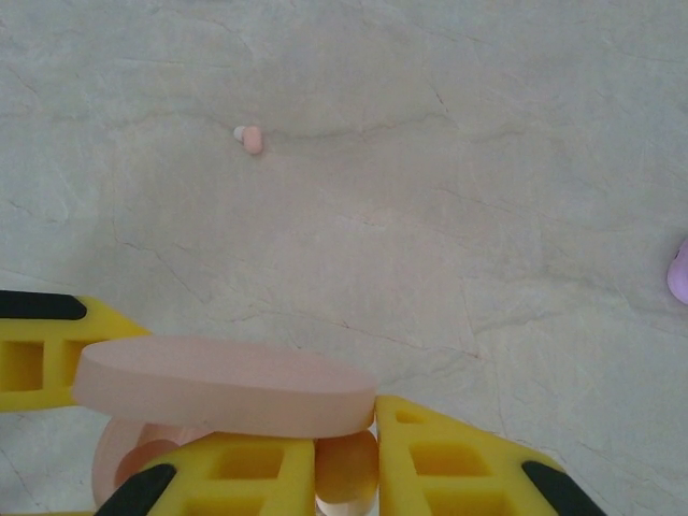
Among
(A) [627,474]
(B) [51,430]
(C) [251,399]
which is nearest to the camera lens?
(C) [251,399]

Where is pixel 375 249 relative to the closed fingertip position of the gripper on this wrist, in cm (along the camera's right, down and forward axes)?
(2.7, -4.2, 23.1)

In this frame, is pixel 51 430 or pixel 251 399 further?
pixel 51 430

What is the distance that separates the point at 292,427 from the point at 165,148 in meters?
0.331

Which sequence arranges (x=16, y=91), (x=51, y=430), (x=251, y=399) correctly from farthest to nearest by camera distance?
(x=16, y=91), (x=51, y=430), (x=251, y=399)

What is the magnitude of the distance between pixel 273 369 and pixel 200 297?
26.0 centimetres

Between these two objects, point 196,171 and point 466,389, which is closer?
point 466,389

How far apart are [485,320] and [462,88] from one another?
0.183 metres

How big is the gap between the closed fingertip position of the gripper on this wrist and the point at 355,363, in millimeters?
226

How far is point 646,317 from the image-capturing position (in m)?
0.300

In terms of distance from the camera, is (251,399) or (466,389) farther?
(466,389)

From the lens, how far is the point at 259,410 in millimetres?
74

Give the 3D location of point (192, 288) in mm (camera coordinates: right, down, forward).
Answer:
(-115, 23, 332)

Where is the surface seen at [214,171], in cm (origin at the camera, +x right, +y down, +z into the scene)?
(-10.1, -7.2, 34.4)

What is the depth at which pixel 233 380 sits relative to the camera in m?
0.078

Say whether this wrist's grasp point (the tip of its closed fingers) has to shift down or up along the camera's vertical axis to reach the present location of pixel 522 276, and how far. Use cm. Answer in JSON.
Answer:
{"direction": "up", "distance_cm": 2.2}

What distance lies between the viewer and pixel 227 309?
0.327 metres

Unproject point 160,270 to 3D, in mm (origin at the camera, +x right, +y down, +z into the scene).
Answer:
(-142, 9, 336)

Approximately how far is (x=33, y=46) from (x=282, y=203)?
0.895ft

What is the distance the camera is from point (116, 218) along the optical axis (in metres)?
0.345

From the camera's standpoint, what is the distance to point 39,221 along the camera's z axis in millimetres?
351

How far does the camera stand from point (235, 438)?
72 millimetres

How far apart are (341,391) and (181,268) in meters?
0.285

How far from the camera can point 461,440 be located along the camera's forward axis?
70 millimetres

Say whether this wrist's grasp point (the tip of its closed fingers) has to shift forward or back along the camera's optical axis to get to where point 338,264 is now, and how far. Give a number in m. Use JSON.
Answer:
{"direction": "forward", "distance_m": 0.232}

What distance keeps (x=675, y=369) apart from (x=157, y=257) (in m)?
0.393

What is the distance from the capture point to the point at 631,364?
0.974 ft
